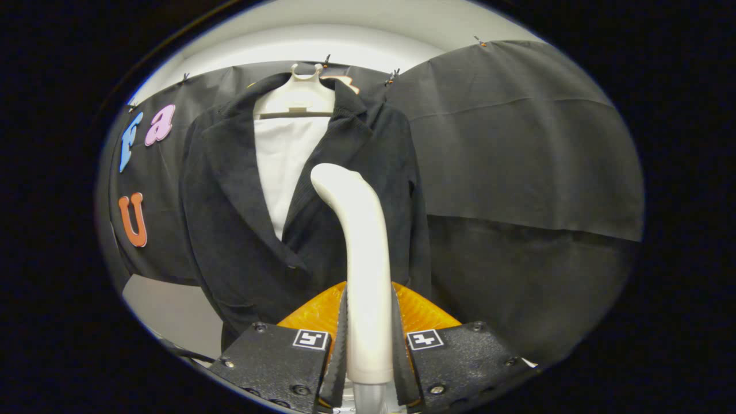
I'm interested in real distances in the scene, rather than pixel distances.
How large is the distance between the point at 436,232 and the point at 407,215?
0.369m

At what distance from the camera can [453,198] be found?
520 mm

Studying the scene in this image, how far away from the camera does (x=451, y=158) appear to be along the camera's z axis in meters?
0.510

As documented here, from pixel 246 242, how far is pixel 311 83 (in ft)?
1.008

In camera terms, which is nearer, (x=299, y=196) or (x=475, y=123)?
(x=299, y=196)

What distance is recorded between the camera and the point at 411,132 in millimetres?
645

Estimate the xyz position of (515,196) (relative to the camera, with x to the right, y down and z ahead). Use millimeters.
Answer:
(347, -40, 351)

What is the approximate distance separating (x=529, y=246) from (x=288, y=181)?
1.784 feet

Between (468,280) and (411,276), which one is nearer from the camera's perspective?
(411,276)

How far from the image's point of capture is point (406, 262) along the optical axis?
0.299 metres

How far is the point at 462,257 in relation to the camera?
0.528m

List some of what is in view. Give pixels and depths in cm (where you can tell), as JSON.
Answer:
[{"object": "garment steamer", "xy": [359, 241]}, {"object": "dark jacket", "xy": [230, 229], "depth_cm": 18.7}]

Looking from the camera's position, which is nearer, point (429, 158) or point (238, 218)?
point (238, 218)

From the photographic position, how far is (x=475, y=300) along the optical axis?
0.487 metres

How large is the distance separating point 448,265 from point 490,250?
0.586ft

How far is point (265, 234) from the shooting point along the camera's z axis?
0.608 ft

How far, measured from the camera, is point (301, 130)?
22.2 centimetres

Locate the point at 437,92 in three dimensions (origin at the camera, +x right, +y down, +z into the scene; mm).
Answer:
(234, -492, 503)
